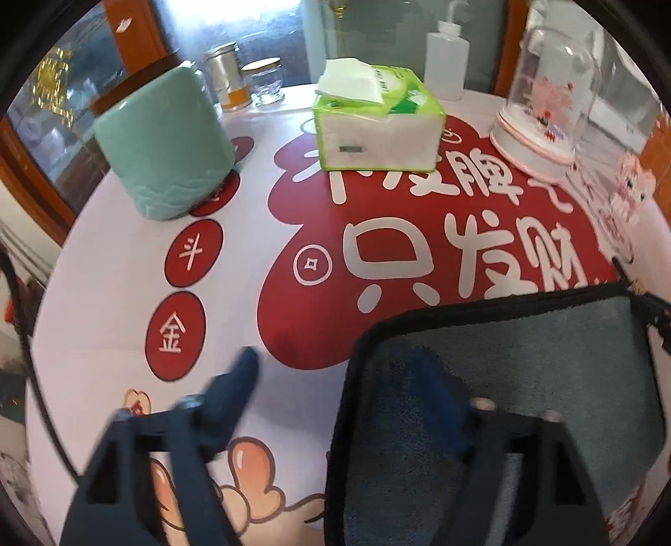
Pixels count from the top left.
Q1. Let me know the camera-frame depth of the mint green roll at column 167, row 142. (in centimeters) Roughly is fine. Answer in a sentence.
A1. The mint green roll at column 167, row 142 has a depth from the camera of 14 cm.

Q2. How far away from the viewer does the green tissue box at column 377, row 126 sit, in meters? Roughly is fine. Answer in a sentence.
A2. The distance between the lens and the green tissue box at column 377, row 126 is 0.16 m.

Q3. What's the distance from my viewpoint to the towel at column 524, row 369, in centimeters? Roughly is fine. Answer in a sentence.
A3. From the viewpoint of this photo, the towel at column 524, row 369 is 11 cm away.

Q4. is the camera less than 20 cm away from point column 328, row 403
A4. yes

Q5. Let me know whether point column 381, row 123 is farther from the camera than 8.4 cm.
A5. yes

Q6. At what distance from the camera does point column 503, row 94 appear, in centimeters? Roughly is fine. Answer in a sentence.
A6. The distance between the lens and point column 503, row 94 is 32 cm.

